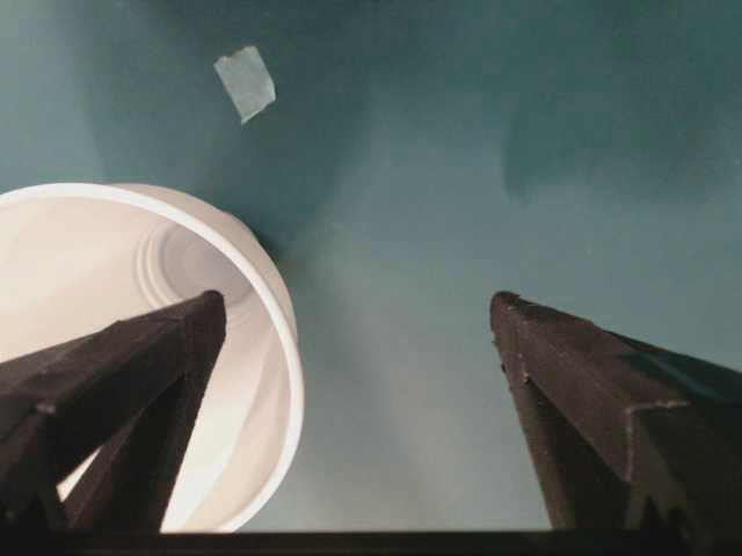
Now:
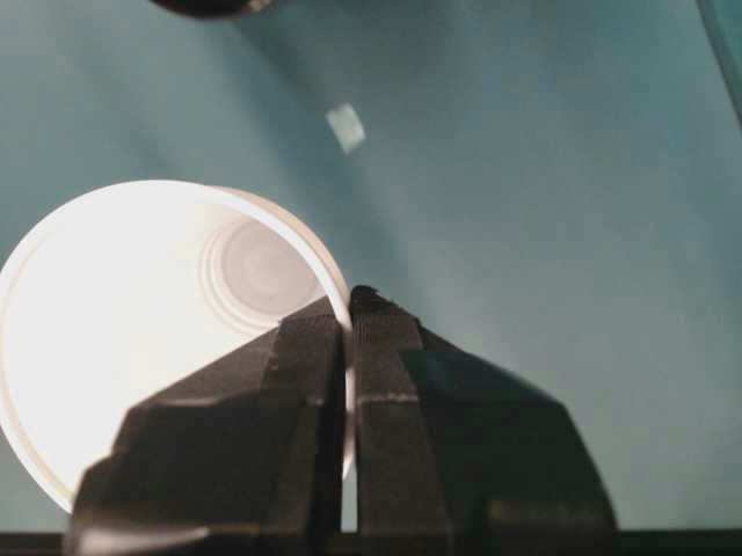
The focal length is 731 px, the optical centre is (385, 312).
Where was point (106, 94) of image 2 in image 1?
out of view
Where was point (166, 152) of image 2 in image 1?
out of view
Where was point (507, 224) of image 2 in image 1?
[516, 244]
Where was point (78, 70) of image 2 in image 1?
out of view
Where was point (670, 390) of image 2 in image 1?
out of view
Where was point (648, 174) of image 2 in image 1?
out of view
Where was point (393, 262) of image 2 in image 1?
[326, 302]
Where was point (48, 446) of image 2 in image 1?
out of view
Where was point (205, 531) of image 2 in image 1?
out of view
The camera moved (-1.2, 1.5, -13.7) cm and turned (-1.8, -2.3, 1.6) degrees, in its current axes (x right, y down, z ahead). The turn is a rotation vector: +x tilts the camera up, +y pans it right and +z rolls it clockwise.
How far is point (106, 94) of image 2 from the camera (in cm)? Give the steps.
Match in image 1: out of view, so can't triangulate
Depth by eye ~ 32.5 cm
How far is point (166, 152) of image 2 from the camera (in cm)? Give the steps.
Match in image 1: out of view, so can't triangulate
Depth by eye ~ 33.4 cm
